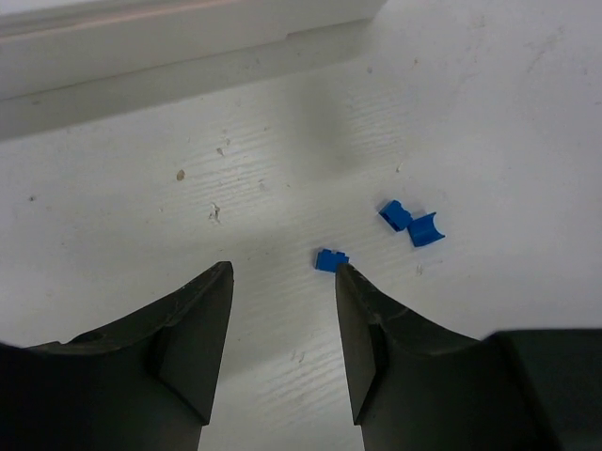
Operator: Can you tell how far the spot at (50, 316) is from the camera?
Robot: 6.8in
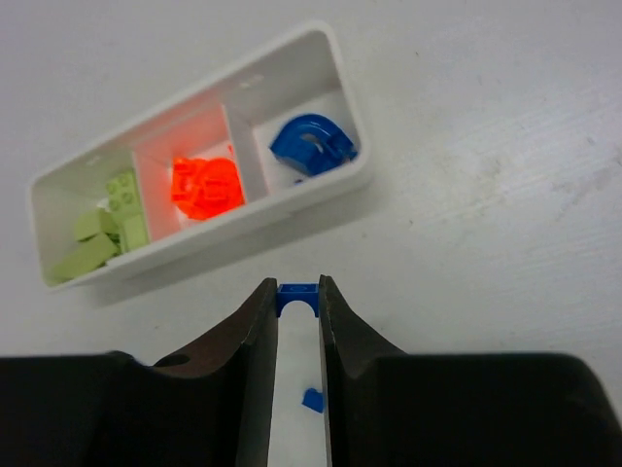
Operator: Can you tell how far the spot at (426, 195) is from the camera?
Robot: 10.0in
